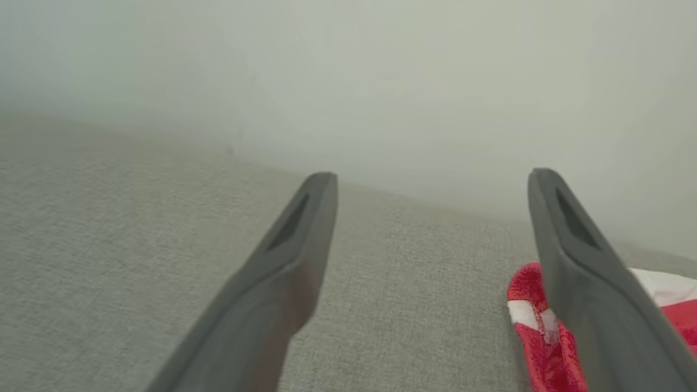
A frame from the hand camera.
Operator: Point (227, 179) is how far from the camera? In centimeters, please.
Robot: 37.2 centimeters
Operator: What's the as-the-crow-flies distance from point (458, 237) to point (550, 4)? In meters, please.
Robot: 0.213 meters
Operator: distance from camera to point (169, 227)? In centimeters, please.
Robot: 31.8 centimeters
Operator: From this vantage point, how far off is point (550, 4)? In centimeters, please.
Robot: 36.9 centimeters
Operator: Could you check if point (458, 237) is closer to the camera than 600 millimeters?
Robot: yes
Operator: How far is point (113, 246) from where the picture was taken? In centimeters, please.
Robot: 29.8 centimeters
